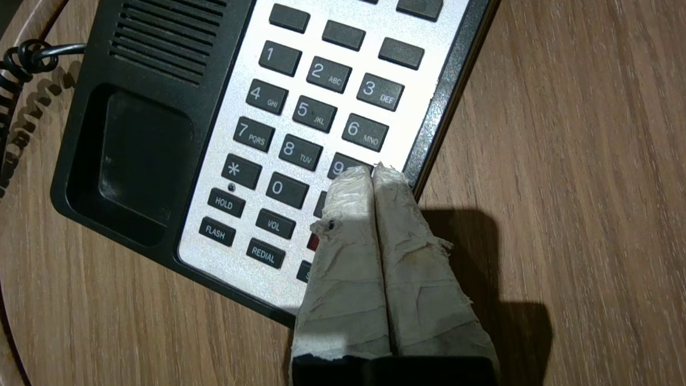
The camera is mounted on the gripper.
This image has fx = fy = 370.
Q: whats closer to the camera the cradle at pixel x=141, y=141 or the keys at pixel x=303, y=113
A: keys
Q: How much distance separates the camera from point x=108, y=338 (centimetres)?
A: 18.9
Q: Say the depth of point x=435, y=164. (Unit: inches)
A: 6.6
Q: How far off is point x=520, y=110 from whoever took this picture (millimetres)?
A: 159
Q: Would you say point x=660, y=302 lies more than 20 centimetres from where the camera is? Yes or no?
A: no
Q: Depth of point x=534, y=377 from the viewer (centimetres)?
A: 15.8
